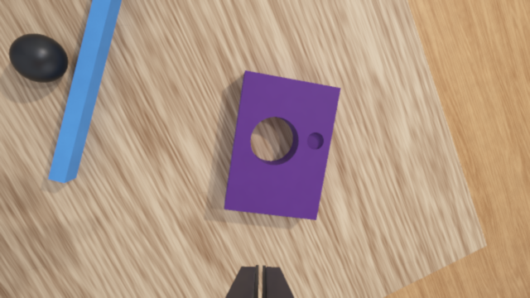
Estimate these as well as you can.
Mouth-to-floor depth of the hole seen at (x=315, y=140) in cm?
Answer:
About 0.6 cm.
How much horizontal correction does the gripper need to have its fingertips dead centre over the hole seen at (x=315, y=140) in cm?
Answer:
About 8.2 cm.
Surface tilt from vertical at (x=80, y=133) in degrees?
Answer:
About 1 deg.
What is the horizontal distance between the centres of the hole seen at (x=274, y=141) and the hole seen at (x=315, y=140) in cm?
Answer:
About 4.2 cm.
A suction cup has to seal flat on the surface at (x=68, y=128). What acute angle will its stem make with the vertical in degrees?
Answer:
About 0 deg.
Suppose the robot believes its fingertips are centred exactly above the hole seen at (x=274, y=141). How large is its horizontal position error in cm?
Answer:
About 4.4 cm.
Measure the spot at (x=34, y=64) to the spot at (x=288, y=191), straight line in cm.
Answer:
About 25.5 cm.
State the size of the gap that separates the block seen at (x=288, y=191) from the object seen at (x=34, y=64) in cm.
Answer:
About 16.3 cm.
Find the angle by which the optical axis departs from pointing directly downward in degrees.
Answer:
About 10 deg.
